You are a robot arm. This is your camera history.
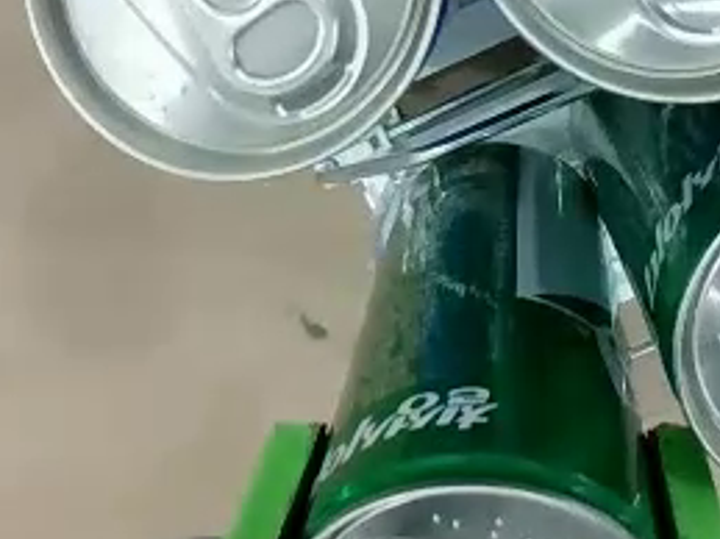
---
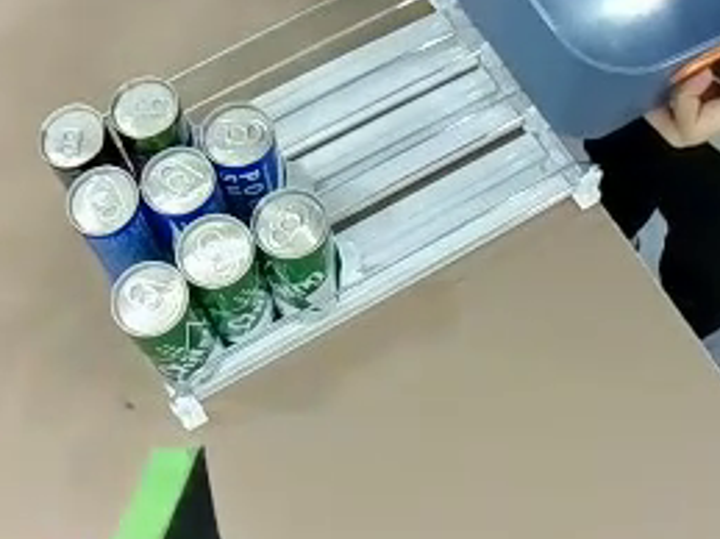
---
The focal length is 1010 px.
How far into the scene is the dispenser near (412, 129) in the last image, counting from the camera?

~832 millimetres

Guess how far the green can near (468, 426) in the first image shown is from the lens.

~114 millimetres

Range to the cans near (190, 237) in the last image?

~655 millimetres

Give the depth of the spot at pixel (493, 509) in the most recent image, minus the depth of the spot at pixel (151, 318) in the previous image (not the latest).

432 millimetres

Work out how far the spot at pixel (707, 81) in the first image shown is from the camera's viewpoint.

~110 millimetres

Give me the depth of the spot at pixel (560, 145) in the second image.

~818 millimetres

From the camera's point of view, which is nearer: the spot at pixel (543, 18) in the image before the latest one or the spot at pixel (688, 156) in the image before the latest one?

the spot at pixel (543, 18) in the image before the latest one

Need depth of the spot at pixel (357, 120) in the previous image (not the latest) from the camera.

~117 millimetres

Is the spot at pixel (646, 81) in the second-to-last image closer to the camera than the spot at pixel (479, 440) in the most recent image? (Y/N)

Y

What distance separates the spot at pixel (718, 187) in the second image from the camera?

~977 millimetres

